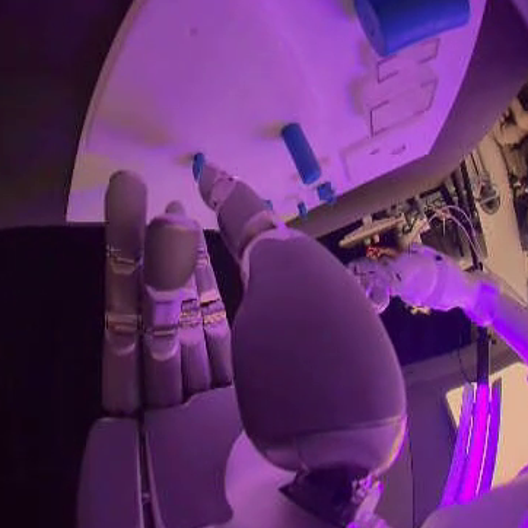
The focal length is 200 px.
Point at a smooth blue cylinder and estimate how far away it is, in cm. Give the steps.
Pixel: (304, 158)
Edge pixels: (288, 124), (314, 181)
Apparent size = √((314 − 288)² + (181 − 124)²) = 63 px
True size ≈ 4.2 cm
Distance from the camera = focal length × true size / apparent size = 200 × 4.2 / 63 = 13.3 cm
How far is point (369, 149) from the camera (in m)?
0.20
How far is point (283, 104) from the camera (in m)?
0.12
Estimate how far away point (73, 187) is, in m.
0.12
